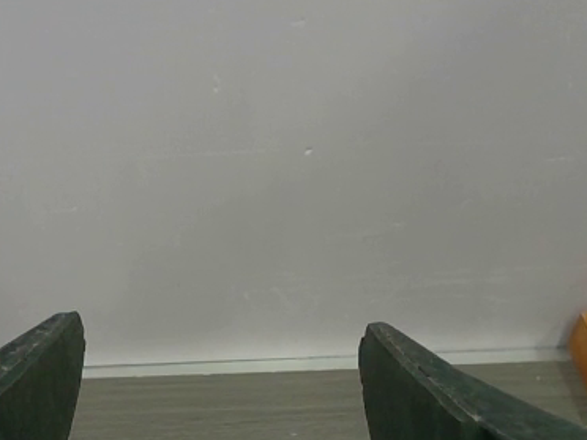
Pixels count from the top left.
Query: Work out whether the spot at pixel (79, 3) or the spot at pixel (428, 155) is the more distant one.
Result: spot at pixel (428, 155)
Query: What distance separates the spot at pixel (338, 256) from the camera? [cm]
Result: 55.1
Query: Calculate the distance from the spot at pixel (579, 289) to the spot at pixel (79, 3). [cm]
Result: 49.9
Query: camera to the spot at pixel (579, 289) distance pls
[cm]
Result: 60.2
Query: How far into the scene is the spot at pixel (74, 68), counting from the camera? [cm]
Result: 42.3
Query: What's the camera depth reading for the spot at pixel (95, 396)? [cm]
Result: 56.9
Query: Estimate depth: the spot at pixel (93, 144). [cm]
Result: 46.0
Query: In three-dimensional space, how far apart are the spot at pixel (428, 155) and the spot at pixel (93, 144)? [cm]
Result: 25.7
